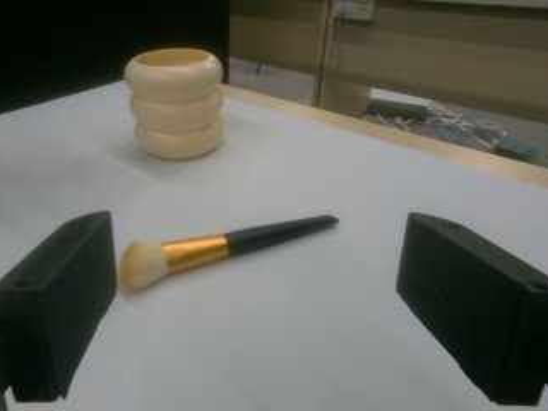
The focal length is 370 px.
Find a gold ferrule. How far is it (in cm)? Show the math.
Pixel: (190, 252)
Edge pixels: (167, 258), (227, 244)
Span in the image = sqrt((227 - 167)^2 + (258 - 244)^2) = 62 px
Physical span ≈ 4.5 cm
Depth = focal length * physical span / span in the image = 370 * 4.5 / 62 = 26.9 cm
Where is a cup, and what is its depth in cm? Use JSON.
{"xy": [173, 76], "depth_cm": 35.8}
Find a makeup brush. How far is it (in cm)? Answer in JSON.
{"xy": [153, 261], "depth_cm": 25.4}
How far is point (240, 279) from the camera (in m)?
0.265
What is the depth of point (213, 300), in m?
0.250
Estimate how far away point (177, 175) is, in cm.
38.8
